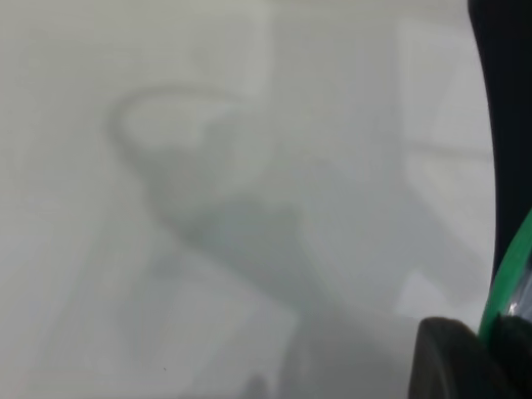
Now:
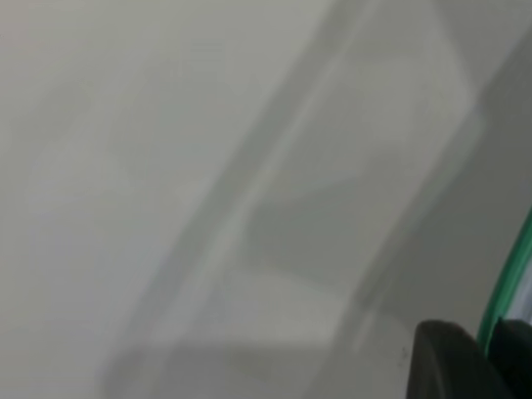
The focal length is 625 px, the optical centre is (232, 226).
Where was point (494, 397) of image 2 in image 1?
on the gripper
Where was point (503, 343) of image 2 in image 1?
on the gripper
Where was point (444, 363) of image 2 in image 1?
on the gripper
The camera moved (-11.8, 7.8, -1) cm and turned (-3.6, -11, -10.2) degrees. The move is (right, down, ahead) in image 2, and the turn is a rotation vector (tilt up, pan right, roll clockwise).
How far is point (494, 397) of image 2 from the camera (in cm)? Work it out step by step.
Same point in image 1: it moves with the camera, so can't triangulate
Depth ≈ 9.3 cm
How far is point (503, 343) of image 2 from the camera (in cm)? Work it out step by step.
Same point in image 1: it moves with the camera, so can't triangulate
Depth ≈ 11.0 cm
